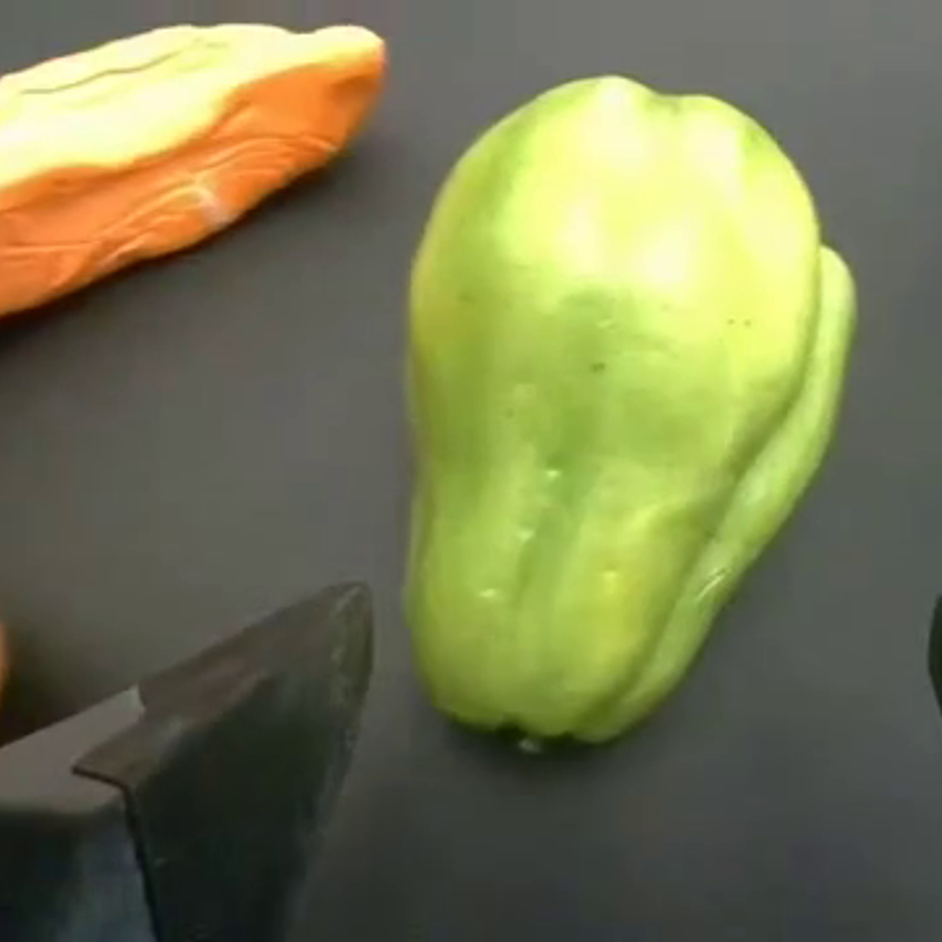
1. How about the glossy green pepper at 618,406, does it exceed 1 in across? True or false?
true
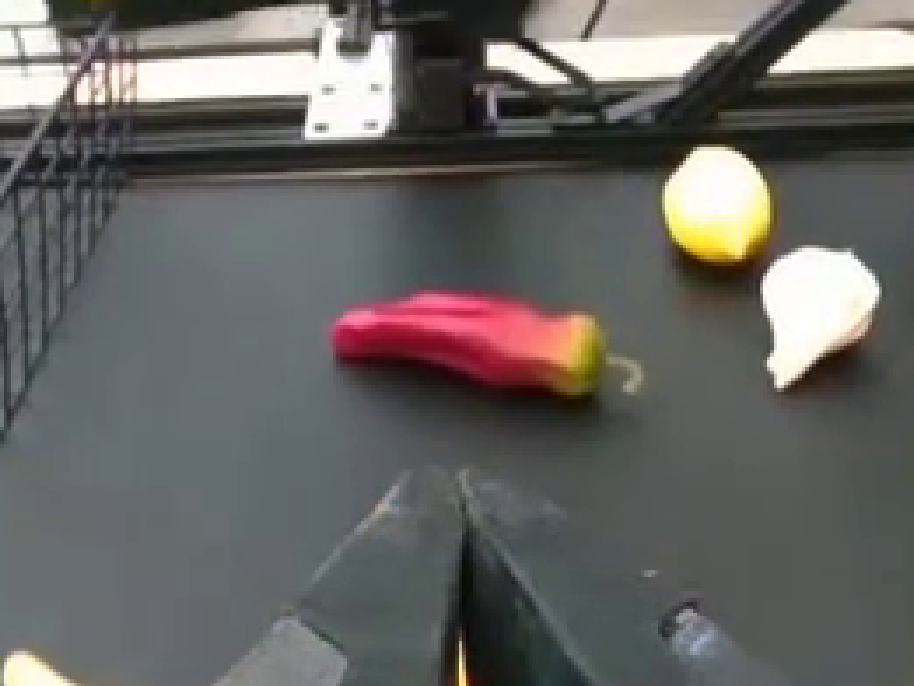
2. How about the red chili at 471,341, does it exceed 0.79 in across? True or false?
true
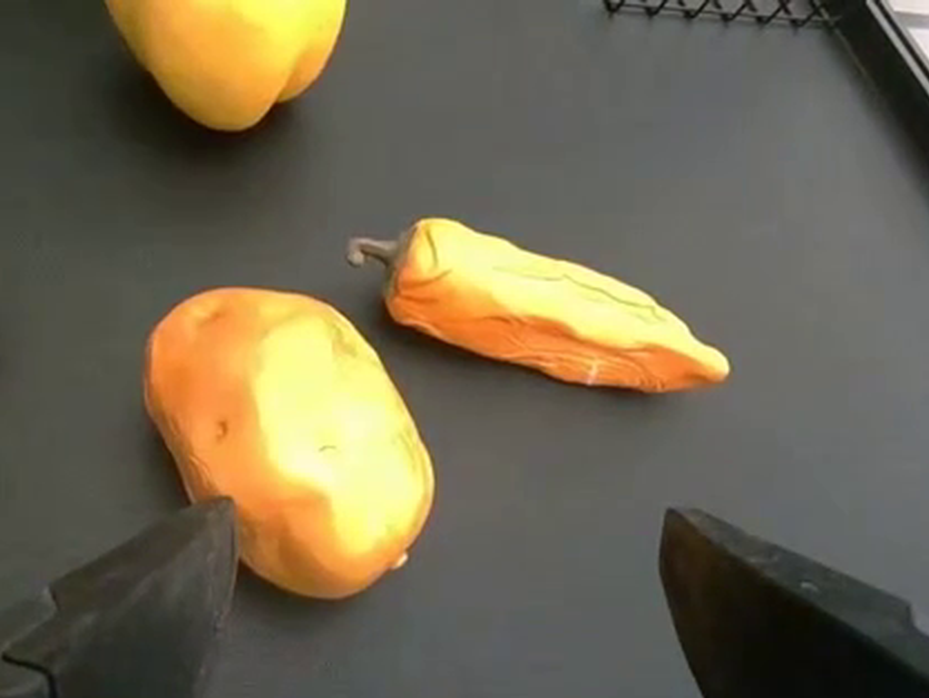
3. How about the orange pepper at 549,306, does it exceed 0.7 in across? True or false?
true
